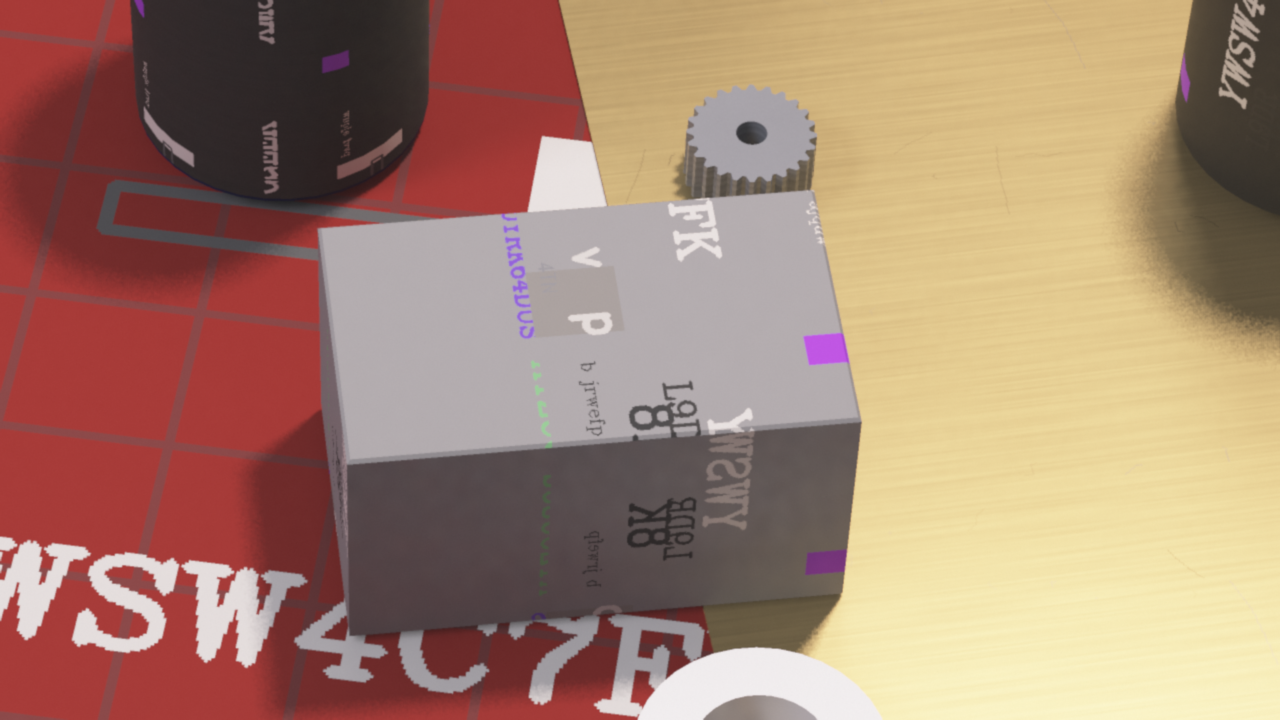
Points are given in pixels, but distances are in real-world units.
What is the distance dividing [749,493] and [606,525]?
0.034 m

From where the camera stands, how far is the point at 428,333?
1.148 metres

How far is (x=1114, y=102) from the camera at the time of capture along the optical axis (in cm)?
129.0

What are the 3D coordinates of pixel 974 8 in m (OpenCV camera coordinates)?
(0.087, -0.091, 1.310)

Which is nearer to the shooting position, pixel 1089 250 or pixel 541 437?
pixel 541 437

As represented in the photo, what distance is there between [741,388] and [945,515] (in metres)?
0.086

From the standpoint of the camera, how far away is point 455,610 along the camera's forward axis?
3.844 ft

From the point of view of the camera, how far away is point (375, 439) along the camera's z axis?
3.700 feet

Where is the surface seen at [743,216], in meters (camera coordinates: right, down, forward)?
(0.024, -0.033, 1.173)

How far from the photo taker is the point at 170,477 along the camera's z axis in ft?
3.950

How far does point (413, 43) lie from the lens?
1241 mm

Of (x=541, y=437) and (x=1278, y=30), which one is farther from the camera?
(x=1278, y=30)

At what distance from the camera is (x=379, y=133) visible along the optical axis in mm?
1250

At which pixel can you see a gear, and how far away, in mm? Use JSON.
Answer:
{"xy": [749, 145], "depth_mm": 1256}

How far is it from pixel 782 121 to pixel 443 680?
182 millimetres

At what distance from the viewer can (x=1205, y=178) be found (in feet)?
4.183

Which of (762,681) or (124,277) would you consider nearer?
(762,681)

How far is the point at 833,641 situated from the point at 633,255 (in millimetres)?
102
